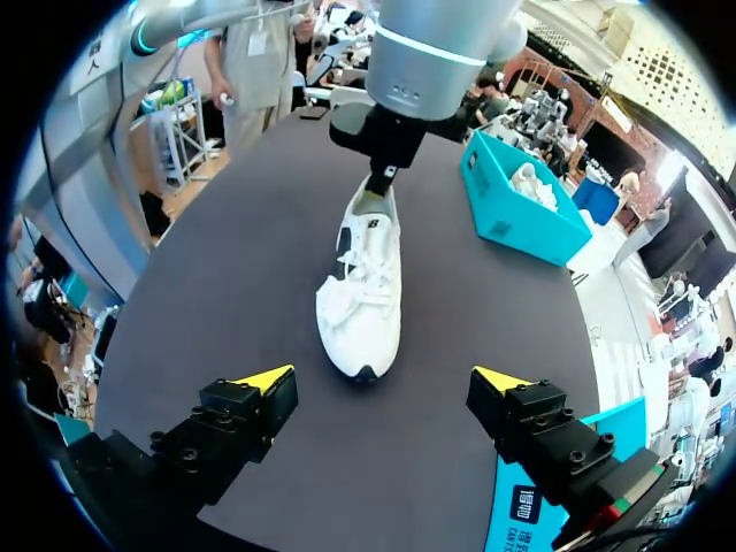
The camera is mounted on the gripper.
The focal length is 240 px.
Tell me the distance from the viewpoint to the point at x=546, y=116. Give it in mm.
2753 millimeters

Tell me the distance from the viewpoint to the point at x=276, y=221. Give it in mm.
403 millimeters

Tell me the distance from the viewpoint to the point at x=496, y=171. Give it in mm.
458 millimeters

Tell me the distance from the viewpoint to the point at x=513, y=419. Give it in mm.
64 millimeters

Tell me the distance from the viewpoint to the point at x=383, y=366. Give it in mm.
260 millimeters

Tell me the distance from the viewpoint to the point at x=534, y=115. Give it in mm.
3119 millimeters

The point at x=439, y=191 — depth? Give it in mm.
578 millimeters

Measure how far the point at x=546, y=116 and the point at x=513, y=419 are from each other. Give it in mm.
4885 millimeters

